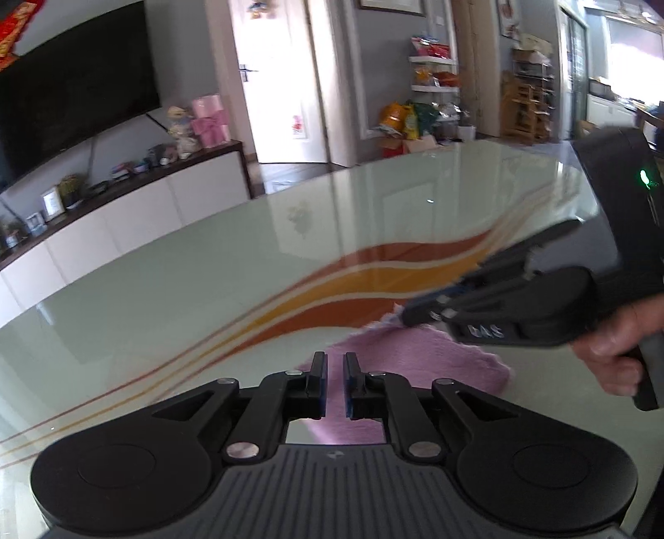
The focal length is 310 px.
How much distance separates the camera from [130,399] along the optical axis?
22.6cm

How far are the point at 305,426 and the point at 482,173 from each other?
0.586 meters

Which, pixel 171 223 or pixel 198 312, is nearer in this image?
pixel 198 312

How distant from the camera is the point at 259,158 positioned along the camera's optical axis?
2.652m

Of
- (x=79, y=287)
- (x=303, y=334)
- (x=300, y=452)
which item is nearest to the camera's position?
(x=300, y=452)

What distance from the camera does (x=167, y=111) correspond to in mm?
1317

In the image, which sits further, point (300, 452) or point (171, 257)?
point (171, 257)

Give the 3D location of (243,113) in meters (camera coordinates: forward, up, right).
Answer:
(2.300, 1.522, -0.765)

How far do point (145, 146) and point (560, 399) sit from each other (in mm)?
1916

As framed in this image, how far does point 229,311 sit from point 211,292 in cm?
5.1

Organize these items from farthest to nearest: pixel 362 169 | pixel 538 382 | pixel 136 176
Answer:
1. pixel 136 176
2. pixel 362 169
3. pixel 538 382

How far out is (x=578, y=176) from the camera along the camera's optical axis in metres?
0.547

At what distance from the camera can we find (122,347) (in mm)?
280

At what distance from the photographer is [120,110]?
1118 mm

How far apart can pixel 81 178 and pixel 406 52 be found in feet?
7.803

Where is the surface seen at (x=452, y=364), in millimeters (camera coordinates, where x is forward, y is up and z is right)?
(202, -52, 84)

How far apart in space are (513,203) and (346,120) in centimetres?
184.2

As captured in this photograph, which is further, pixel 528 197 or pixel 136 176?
pixel 136 176

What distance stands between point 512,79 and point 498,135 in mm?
734

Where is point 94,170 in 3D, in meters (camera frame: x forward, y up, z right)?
(1.260, 0.667, -1.325)

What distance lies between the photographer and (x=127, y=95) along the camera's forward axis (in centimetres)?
109.6

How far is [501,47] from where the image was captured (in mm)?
2188

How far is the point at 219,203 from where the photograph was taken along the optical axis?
1.477 metres
